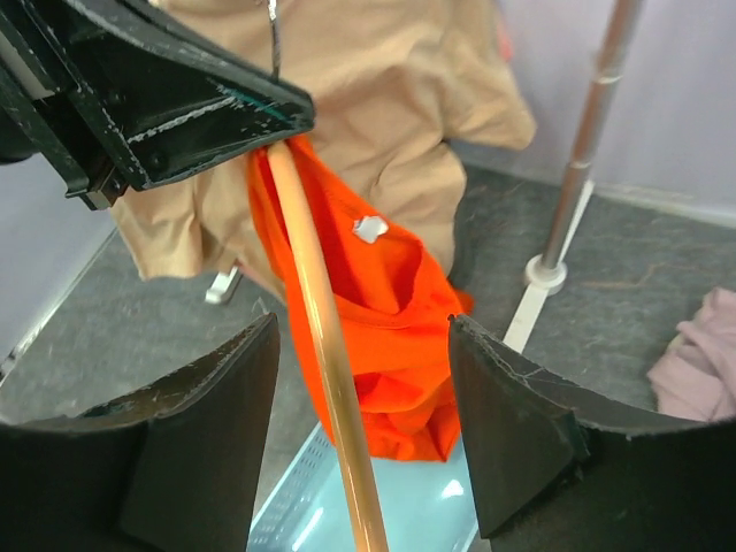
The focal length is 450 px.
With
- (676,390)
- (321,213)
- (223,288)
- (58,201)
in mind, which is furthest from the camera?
(58,201)

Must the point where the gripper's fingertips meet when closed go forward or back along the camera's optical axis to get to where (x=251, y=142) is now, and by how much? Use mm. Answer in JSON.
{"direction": "forward", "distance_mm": 51}

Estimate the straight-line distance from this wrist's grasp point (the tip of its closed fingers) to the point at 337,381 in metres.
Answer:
0.03

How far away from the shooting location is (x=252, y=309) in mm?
727

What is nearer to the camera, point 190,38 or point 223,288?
point 190,38

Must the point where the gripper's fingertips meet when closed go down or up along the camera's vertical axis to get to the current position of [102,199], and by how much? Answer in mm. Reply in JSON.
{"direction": "up", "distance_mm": 49}

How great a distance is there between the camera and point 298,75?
0.43 m

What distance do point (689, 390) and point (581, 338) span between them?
0.14m

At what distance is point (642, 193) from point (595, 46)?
272 mm

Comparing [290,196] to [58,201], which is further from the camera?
[58,201]

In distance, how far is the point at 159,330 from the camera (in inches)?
28.97

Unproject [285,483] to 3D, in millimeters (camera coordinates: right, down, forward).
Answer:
(-97, 244, 528)

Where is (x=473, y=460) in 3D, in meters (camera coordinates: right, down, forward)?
(0.027, 0.048, 0.116)

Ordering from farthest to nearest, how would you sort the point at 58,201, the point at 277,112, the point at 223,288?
the point at 58,201
the point at 223,288
the point at 277,112

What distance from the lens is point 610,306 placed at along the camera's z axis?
0.64m

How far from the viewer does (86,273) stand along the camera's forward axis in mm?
817

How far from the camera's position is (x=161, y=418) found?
0.227 feet

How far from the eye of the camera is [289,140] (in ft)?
0.70

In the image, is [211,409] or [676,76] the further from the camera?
[676,76]

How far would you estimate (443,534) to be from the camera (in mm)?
534

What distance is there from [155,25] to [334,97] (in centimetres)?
29.1

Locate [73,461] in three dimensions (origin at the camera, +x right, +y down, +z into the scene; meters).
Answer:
(-0.031, 0.020, 0.047)

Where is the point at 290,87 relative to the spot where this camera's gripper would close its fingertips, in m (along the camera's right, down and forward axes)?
(-0.032, -0.100, 0.046)

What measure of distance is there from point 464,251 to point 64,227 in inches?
28.98

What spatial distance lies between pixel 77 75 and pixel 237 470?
153mm

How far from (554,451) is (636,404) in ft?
2.03

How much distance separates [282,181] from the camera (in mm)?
202
